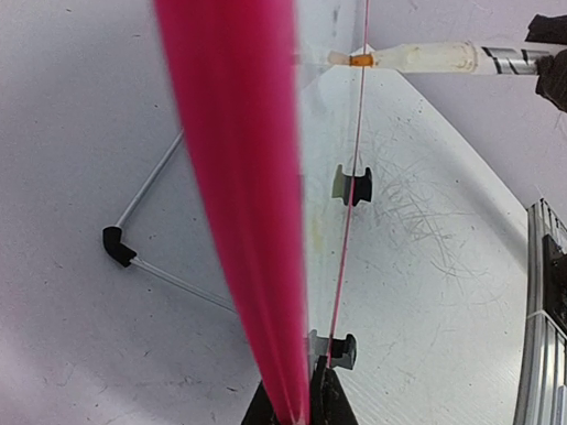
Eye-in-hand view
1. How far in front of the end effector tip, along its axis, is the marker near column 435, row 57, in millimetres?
38 millimetres.
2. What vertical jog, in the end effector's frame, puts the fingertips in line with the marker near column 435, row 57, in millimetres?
Up: 80 millimetres.
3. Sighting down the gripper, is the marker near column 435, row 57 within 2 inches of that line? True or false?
False.
